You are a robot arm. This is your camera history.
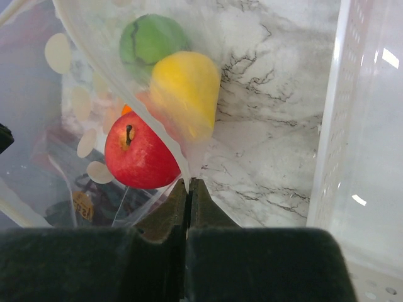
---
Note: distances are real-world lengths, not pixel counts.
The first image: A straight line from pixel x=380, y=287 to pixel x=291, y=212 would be 0.10 m long.
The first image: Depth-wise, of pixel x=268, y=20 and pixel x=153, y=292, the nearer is pixel x=153, y=292.
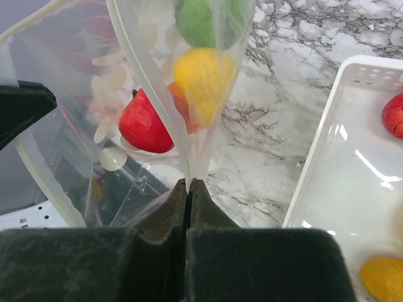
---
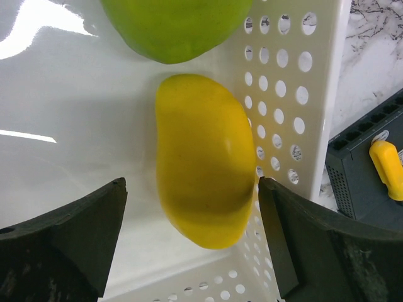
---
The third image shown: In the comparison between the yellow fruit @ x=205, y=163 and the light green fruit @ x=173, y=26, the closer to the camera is the light green fruit.
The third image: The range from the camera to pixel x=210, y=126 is 0.13 m.
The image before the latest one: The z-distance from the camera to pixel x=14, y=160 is 0.60 m.
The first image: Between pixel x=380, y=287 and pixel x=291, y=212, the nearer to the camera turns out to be pixel x=380, y=287.
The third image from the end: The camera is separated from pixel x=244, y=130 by 0.29 m.
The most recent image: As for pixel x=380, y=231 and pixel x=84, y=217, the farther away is pixel x=84, y=217.
